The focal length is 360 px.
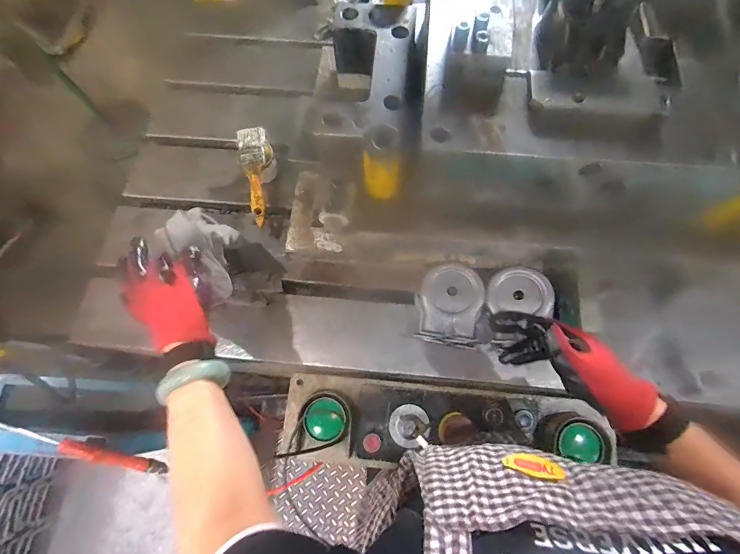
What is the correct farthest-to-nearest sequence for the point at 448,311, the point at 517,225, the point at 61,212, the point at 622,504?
the point at 61,212, the point at 448,311, the point at 517,225, the point at 622,504

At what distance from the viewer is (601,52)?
1.405 ft

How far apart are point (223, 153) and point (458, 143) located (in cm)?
50.2

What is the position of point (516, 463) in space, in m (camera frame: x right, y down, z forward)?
(0.118, 0.151, 0.292)

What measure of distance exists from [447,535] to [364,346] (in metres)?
0.386

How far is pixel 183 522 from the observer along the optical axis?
0.307 m

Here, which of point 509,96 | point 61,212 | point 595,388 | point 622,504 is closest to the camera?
point 622,504

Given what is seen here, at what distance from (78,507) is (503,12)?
132.6 centimetres

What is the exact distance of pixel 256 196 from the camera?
24.73 inches

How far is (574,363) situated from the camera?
1.183 ft

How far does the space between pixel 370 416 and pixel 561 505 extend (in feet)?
1.281

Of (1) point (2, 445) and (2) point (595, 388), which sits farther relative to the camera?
(1) point (2, 445)

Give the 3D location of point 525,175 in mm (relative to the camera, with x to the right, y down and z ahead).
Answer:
(188, -123, 436)

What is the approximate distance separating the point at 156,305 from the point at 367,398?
359 millimetres

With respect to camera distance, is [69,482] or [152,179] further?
[69,482]

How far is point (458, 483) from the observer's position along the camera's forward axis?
27.9 centimetres

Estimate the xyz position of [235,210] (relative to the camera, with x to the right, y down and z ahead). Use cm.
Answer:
(-26.7, -13.2, 72.0)

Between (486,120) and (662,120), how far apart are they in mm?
191

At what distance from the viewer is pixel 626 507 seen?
0.245 m

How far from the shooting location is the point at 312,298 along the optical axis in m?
0.622

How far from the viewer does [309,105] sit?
2.120 feet

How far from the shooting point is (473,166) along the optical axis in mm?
470

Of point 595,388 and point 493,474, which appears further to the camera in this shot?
point 595,388
